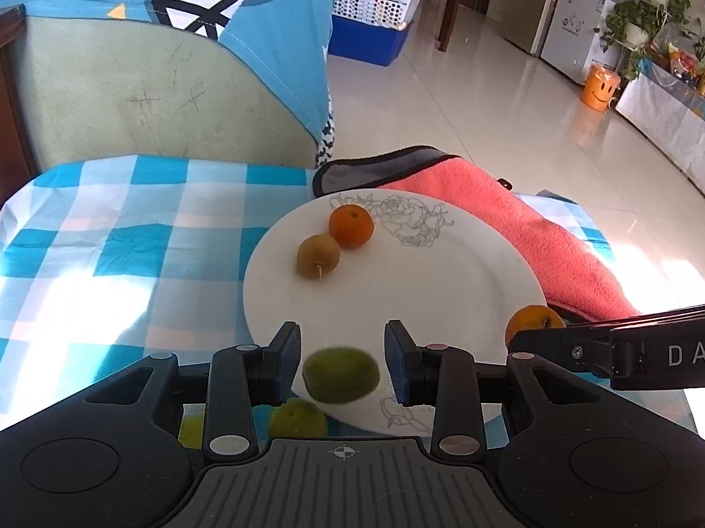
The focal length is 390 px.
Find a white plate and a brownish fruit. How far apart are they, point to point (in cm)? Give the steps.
White plate: at (414, 289), depth ≈ 26.4 cm
Brownish fruit: at (319, 256), depth ≈ 24.9 cm
Difference in the image plane ≈ 6.7 cm
Depth difference = 26.4 − 24.9 = 1.5 cm
Total distance = √(difference in the image plane² + depth difference²) = √(6.7² + 1.5²) = 6.9 cm
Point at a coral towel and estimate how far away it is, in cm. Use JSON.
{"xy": [529, 230], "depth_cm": 29.5}
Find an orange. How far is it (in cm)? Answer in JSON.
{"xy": [534, 320], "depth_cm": 16.9}
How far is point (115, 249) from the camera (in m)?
0.262
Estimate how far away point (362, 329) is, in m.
0.235
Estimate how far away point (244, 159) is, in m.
0.365
